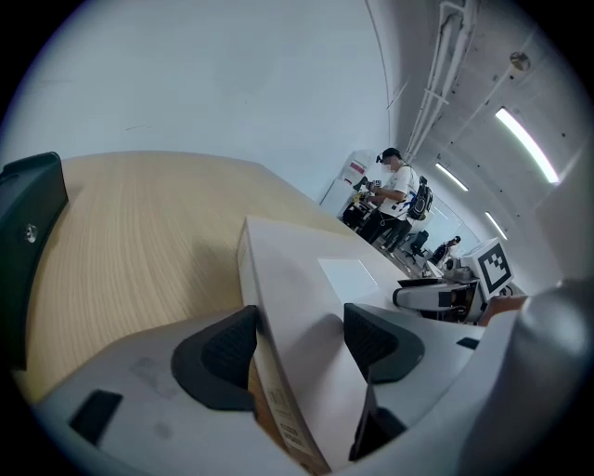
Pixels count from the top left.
### How far is the spot at pixel (289,106) to the spot at pixel (328,145)?
(A) 990 millimeters (B) 1730 millimeters (C) 567 millimeters (D) 3022 millimeters
C

### In terms of depth, which comes first from the camera: the spot at pixel (236,339) or the spot at pixel (199,290)?
(A) the spot at pixel (199,290) (B) the spot at pixel (236,339)
B

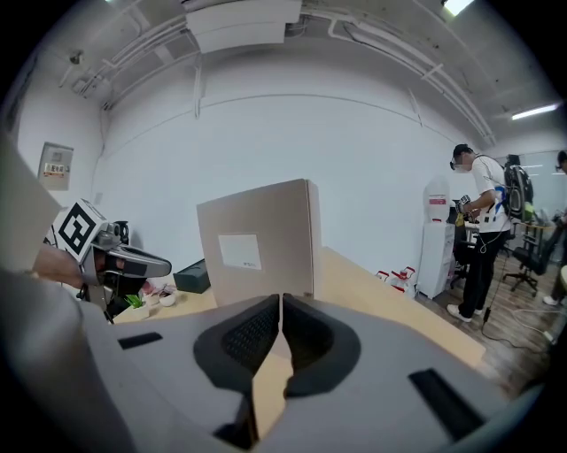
### How far is the spot at pixel (397,236) to the spot at pixel (363,291)?
(A) 3820 millimeters (B) 542 millimeters (C) 1993 millimeters (D) 1040 millimeters
D

### In terms of depth, which comes first from the camera: the spot at pixel (263,249) or the spot at pixel (363,291)?
(A) the spot at pixel (263,249) (B) the spot at pixel (363,291)
A

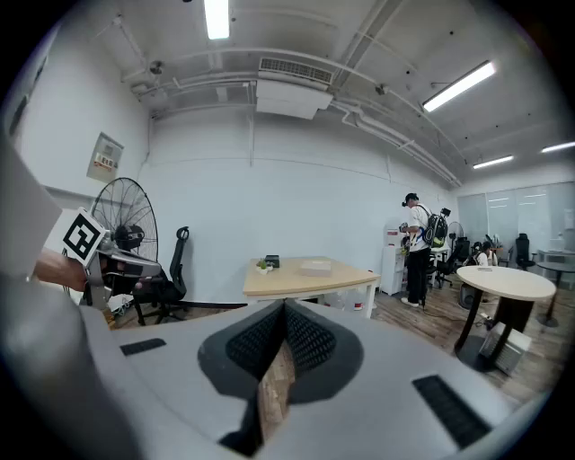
### How far is the spot at pixel (339,141) to the spot at pixel (325,172)?
(A) 1532 millimeters (B) 3346 millimeters (C) 701 millimeters (D) 321 millimeters
C

### In terms of depth, which comes first from the camera: the spot at pixel (191,269) or the spot at pixel (339,188)?
(A) the spot at pixel (339,188) (B) the spot at pixel (191,269)
B

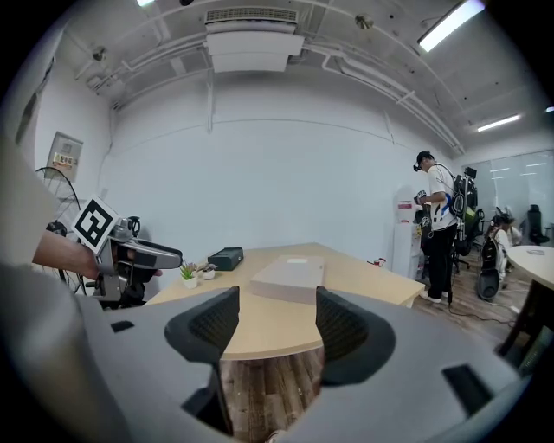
### How far is the spot at pixel (376,144) to the spot at pixel (180,153)?
(A) 642 millimeters (B) 1235 millimeters (C) 2376 millimeters (D) 4573 millimeters
C

